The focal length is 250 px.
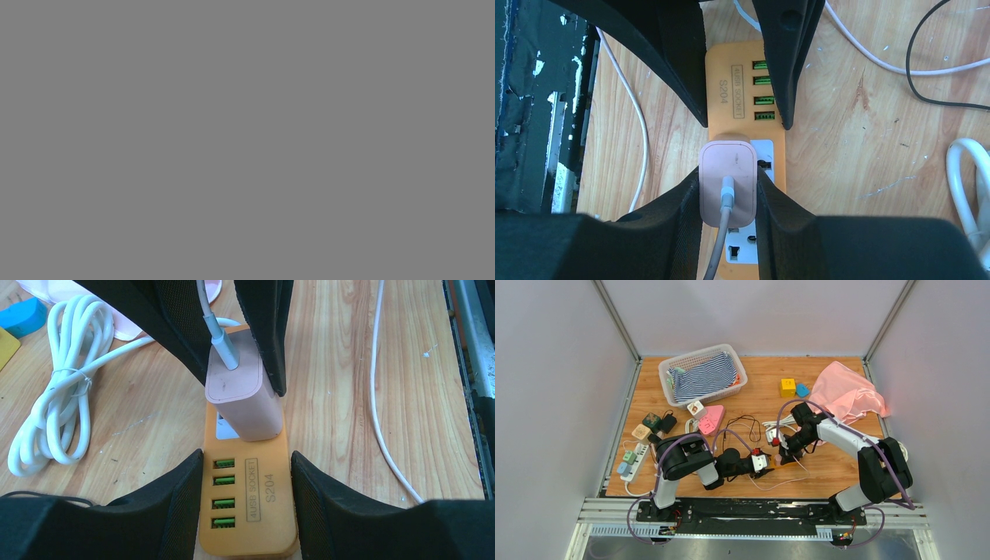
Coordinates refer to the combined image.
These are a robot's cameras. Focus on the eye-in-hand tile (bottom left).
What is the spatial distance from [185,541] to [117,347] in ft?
0.818

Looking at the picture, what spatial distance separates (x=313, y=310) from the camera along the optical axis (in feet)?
0.758

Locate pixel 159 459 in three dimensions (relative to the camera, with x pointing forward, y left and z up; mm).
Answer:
(187, 69, -28)

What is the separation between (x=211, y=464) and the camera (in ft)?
0.460

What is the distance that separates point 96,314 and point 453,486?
0.321 metres

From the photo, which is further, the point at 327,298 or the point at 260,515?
the point at 327,298

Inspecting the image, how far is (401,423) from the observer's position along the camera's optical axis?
0.532 ft

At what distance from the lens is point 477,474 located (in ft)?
0.456

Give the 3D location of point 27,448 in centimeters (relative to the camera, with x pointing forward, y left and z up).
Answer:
(17.9, 16.1, -1.9)

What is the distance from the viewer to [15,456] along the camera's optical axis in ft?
0.588

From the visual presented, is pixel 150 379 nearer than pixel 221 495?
No

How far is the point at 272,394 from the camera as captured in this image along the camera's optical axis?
121 mm

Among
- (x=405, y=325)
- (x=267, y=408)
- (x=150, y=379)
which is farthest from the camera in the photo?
(x=150, y=379)

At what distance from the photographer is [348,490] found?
0.087 m

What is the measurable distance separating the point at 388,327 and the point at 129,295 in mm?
196

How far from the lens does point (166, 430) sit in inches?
7.83

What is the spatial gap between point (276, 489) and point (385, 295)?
205 mm

